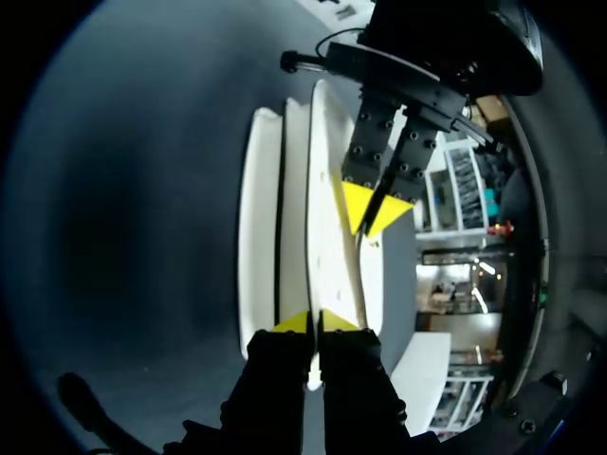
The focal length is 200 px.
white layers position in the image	column 260, row 218
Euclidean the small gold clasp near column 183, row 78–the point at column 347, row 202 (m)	No small gold clasp in view
